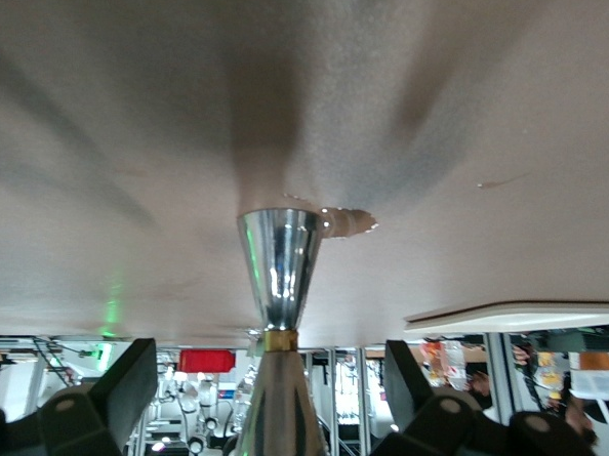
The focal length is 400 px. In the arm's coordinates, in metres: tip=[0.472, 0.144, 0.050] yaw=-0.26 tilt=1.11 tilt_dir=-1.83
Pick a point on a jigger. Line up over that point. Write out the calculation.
Jigger: pixel (279, 271)
Spot straight below the gripper: (270, 350)
Gap right in the picture ≈ 0.005 m
Gap up in the picture ≈ 0.014 m
Picture right, in the arm's axes = (cos(yaw), sin(yaw)) = (cos(-0.26), sin(-0.26)) = (0.966, -0.257)
Picture up, in the arm's axes = (-sin(yaw), cos(yaw)) = (0.257, 0.966)
Move = gap right × picture right + gap up × picture up = 0.005 × (0.966, -0.257) + 0.014 × (0.257, 0.966) = (0.008, 0.012) m
New position = tip + move = (0.472, 0.144) + (0.008, 0.012) = (0.480, 0.156) m
Distance to move = √(0.008² + 0.012²) = 0.014 m
Lined up before the move (within 0.02 m)? 0.014 < 0.02, so yes
